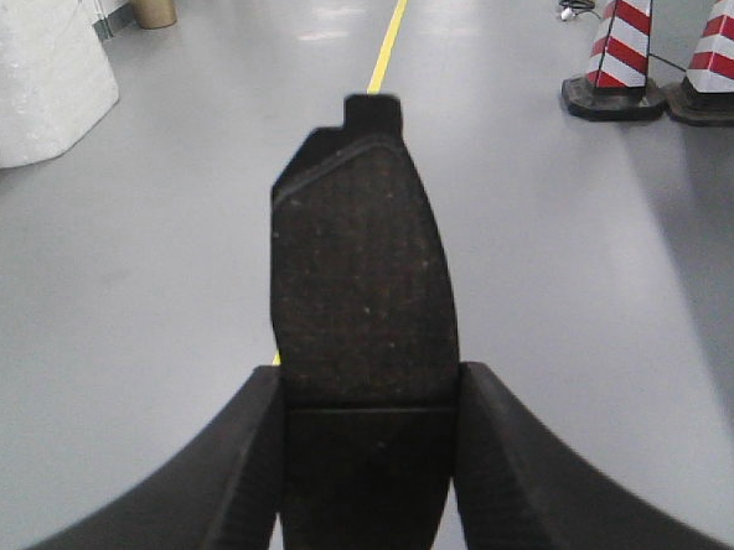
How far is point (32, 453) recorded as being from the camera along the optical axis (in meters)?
1.374

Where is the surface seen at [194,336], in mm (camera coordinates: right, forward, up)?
(-455, 1624, -162)

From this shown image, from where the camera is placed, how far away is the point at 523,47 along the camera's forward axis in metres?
3.135

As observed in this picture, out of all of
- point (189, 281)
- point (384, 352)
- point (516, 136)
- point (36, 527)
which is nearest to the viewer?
point (384, 352)

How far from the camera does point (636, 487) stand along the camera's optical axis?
122.3cm

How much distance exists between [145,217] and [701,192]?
1858 millimetres

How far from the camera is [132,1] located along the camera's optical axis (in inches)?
147.56

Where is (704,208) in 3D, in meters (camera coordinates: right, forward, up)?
(1.069, 1.942, 0.211)

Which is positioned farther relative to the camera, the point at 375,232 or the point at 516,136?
the point at 516,136

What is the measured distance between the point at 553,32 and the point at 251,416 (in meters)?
3.599

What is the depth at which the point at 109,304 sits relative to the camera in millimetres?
1755

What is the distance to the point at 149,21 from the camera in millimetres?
3787

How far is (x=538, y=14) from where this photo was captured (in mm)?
3544

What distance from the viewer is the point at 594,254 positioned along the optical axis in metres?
1.796

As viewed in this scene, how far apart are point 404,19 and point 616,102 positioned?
166.3 centimetres

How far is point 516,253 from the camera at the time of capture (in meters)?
1.823

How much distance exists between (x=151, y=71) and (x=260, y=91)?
2.452ft

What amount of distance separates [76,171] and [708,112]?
2.475 meters

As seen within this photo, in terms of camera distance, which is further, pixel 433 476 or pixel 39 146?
pixel 39 146

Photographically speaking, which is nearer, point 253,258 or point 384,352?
point 384,352

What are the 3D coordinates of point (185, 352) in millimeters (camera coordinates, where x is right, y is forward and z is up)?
(-463, 1577, -198)

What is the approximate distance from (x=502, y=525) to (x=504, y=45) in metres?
3.405

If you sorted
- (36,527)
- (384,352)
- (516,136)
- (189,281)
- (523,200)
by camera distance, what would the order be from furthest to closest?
(516,136)
(523,200)
(189,281)
(36,527)
(384,352)
